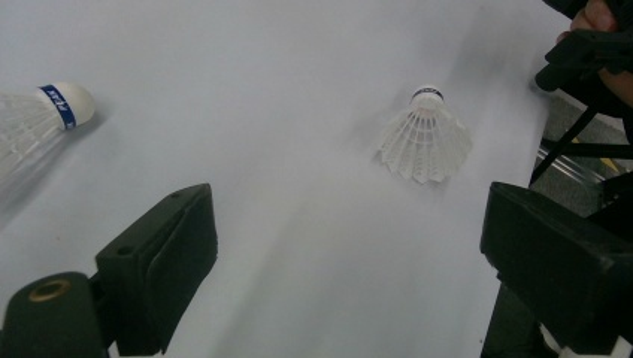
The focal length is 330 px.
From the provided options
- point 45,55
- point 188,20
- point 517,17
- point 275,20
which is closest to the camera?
point 45,55

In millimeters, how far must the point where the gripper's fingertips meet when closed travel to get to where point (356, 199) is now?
119

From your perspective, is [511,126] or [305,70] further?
[511,126]

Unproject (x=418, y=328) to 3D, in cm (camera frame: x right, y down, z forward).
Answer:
(6.6, 9.6, 20.8)

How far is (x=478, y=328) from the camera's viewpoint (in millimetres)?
218

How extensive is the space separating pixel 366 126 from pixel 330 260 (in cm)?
11.1

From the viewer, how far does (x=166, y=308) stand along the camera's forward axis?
0.067m

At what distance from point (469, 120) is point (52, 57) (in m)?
0.323

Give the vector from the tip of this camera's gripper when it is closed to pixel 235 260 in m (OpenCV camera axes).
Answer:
(-0.059, 0.041, 0.082)

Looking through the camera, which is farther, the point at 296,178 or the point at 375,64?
the point at 375,64

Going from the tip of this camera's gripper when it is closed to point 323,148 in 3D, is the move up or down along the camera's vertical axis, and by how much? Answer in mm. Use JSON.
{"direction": "up", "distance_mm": 30}

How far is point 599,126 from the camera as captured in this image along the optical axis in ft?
4.651

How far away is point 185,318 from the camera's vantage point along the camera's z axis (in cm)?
17.7

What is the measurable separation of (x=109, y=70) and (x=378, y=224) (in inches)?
8.39

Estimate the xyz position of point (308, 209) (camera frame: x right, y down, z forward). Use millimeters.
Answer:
(-6, 20, 219)

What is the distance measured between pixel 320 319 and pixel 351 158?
0.373 ft

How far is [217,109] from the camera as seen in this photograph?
0.753ft

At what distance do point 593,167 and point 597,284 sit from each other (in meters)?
1.690

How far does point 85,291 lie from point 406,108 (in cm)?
23.7

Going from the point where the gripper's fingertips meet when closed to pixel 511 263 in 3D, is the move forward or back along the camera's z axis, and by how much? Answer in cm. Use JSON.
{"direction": "back", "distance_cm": 2.9}

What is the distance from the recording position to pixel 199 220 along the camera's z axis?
0.083 m

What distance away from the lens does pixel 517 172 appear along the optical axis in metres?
0.282

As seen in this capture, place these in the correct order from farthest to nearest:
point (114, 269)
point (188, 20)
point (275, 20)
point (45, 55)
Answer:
point (275, 20) > point (188, 20) > point (45, 55) > point (114, 269)

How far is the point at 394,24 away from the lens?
31.2 centimetres

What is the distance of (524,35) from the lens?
358 millimetres

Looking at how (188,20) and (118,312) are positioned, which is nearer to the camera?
(118,312)

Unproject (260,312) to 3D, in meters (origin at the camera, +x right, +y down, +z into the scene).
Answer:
(-0.033, 0.077, 0.188)
